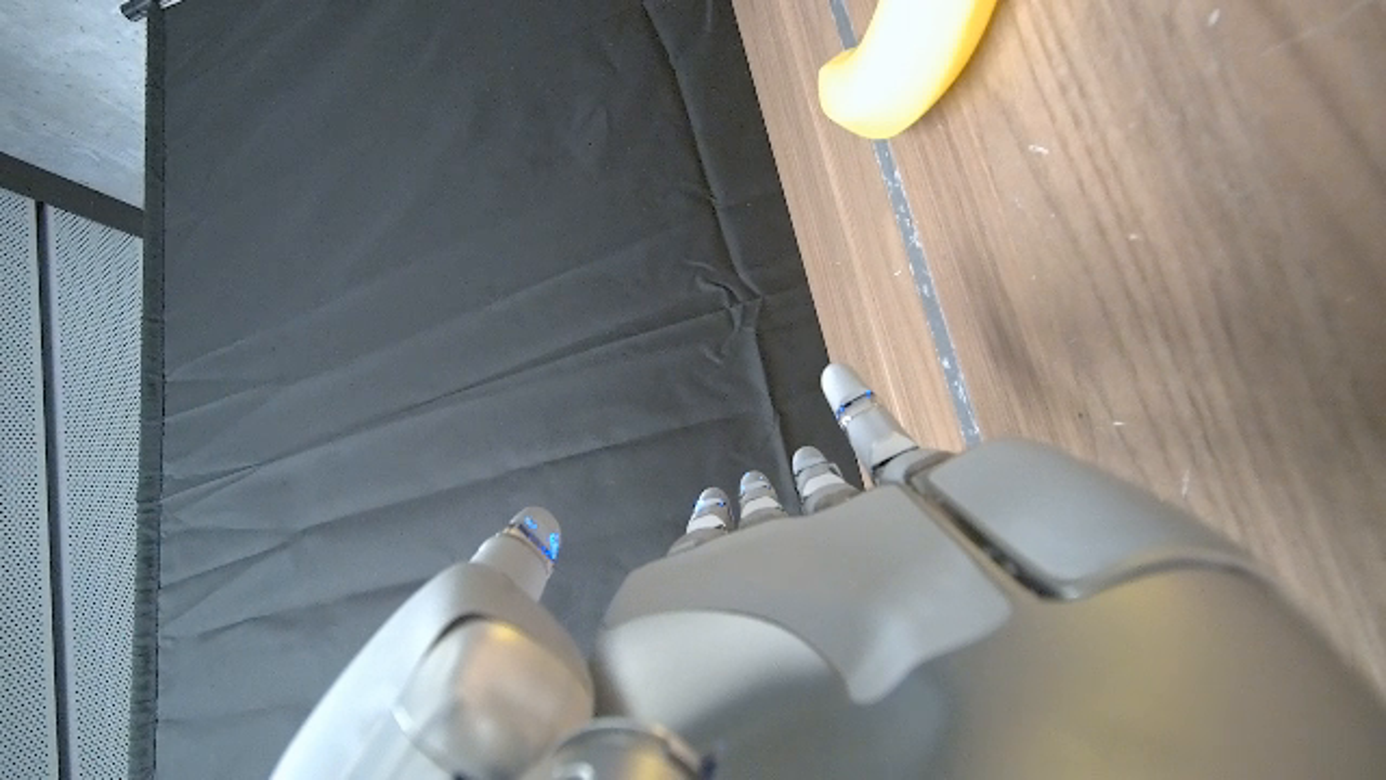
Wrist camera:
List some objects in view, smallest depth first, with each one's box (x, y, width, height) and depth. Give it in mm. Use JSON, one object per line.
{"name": "yellow banana", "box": [819, 0, 177, 139], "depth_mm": 159}
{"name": "black fabric curtain", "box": [132, 0, 719, 778], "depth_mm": 583}

